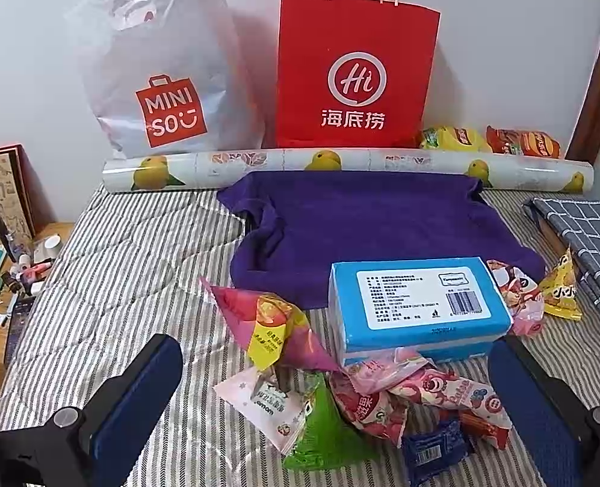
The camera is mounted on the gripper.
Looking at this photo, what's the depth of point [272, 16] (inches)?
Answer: 20.5 in
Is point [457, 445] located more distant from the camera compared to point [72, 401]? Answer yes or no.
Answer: No
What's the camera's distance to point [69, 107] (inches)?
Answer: 23.1 in
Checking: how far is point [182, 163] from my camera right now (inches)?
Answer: 19.7 in
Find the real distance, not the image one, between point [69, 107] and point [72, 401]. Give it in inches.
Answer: 22.3 in
